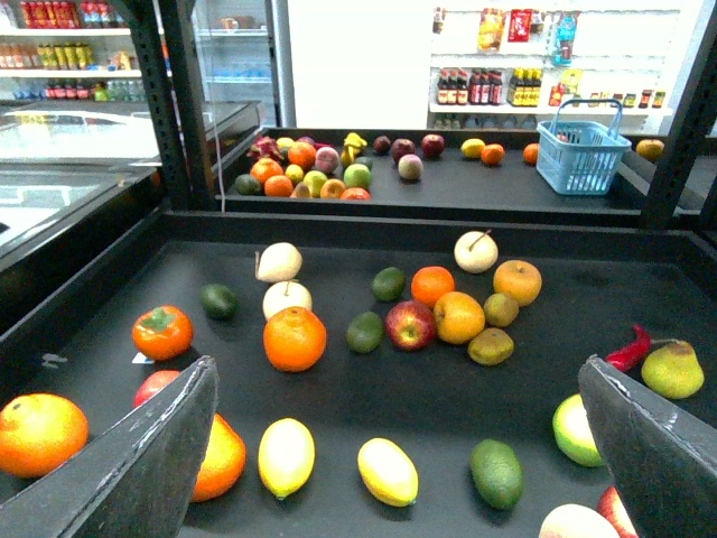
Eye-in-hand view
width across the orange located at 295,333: 3.8 in.
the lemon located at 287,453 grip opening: 2.6 in.
